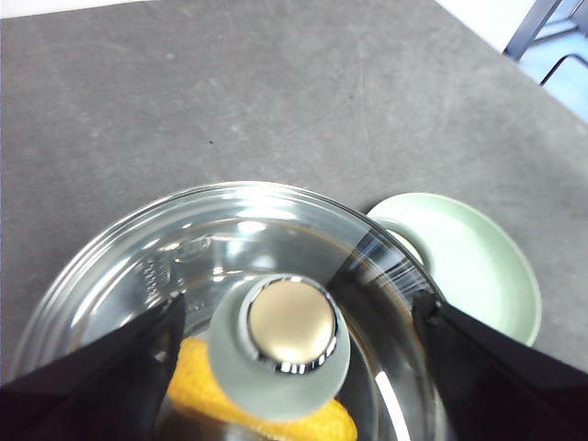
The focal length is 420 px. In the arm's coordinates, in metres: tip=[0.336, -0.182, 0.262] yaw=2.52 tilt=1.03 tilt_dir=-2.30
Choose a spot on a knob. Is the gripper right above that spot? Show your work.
Knob: pixel (288, 344)
Going straight down, the gripper lands at: (269, 398)
Offset right in the picture ≈ 0.005 m
Offset up in the picture ≈ 0.016 m
Picture right, in the arm's axes = (cos(yaw), sin(yaw)) = (cos(2.52), sin(2.52)) = (-0.813, 0.582)
Picture up, in the arm's axes = (-sin(yaw), cos(yaw)) = (-0.582, -0.813)
Move = offset right · picture right + offset up · picture up = 0.005 · (-0.813, 0.582) + 0.016 · (-0.582, -0.813) = (-0.013, -0.010) m
Target = tip + move = (0.336, -0.182) + (-0.013, -0.010) = (0.323, -0.192) m
Distance to move = √((-0.013)² + (-0.010)²) = 0.016 m
Lined up (within 0.02 m)? 0.016 < 0.02, so yes
